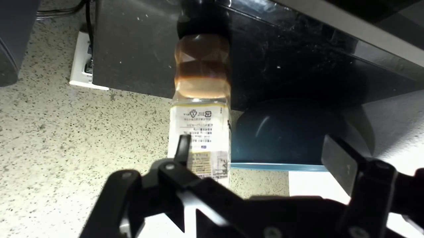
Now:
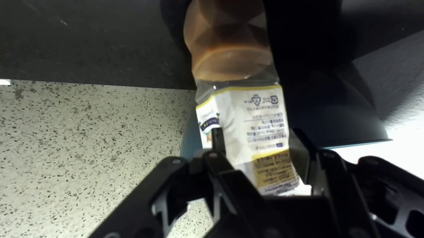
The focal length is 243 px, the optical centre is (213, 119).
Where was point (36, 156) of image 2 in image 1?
[118, 142]
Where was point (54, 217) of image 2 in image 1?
hidden
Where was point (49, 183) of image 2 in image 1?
[123, 162]
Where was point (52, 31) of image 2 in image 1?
[160, 69]
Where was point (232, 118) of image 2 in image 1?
moved
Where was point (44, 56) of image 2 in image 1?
[146, 80]
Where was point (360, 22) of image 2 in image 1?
[360, 83]
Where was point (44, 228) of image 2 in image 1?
hidden
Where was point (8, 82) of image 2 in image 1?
[108, 88]
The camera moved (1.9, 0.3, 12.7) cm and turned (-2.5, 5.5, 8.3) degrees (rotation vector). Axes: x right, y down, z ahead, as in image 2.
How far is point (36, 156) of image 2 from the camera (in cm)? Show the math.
Match in image 1: (118, 142)
Lens distortion: small
With the camera's turn undone = (118, 142) rotated by (2.5, -5.5, -8.3) degrees = (94, 148)
Parallax in x = 94 - 36 = 58 px
Pixels from centre = 94 - 213 = -119 px
Depth = (focal length · move right - pixels from centre · move ahead) / parallax = (243 · 1.9 - (-119) · 12.7) / 58 = (461.7 - (-1511.3)) / 58 = 1973 / 58 = 34.0 cm
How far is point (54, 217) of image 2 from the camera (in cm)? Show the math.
Match in image 1: hidden, so can't triangulate
Estimated depth ≈ 33.7 cm
